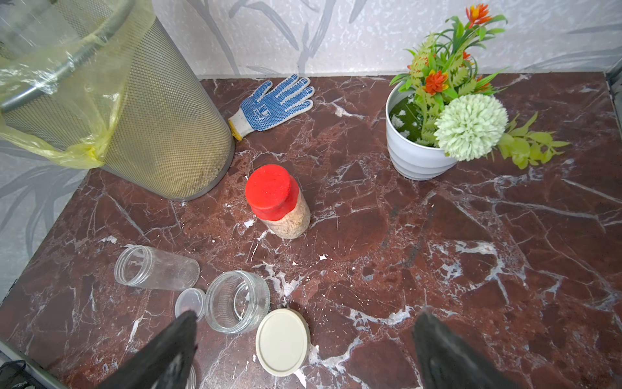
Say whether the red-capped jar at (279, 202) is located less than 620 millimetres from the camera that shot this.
Yes
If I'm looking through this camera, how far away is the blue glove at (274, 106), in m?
Estimated at 0.527 metres.
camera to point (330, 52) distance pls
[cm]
51.4 centimetres from the camera.
